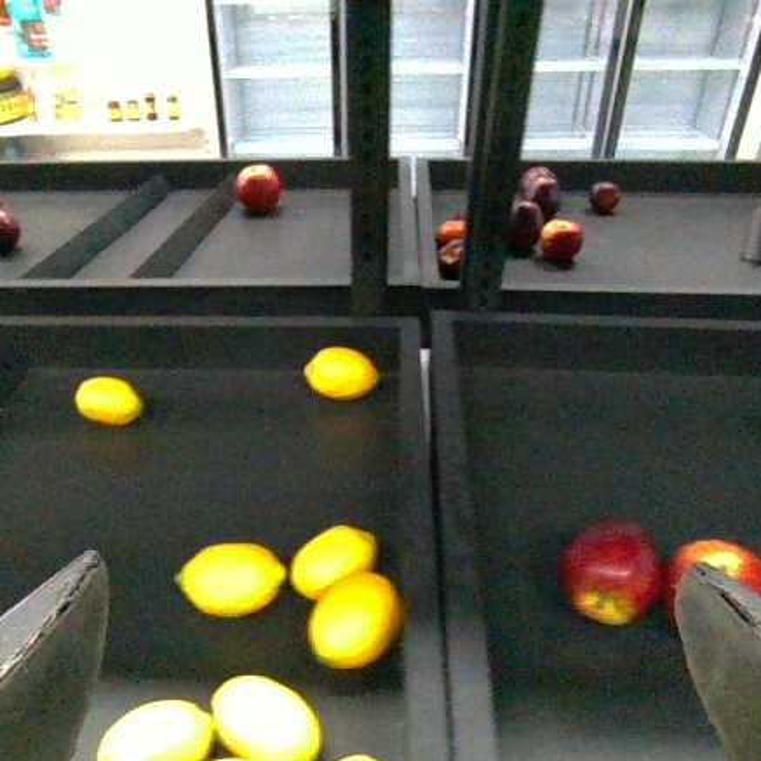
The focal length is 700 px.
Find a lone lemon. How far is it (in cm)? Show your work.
Location: (107, 397)
Endpoints: (74, 400), (143, 400)
Span in the image = 143 - 74 = 69 px
Actual span ≈ 8.4 cm
Distance = focal length × actual span / span in the image = 700 × 8.4 / 69 = 85.2 cm
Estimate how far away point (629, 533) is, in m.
0.579
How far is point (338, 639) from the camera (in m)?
0.525
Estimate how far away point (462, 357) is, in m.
0.935
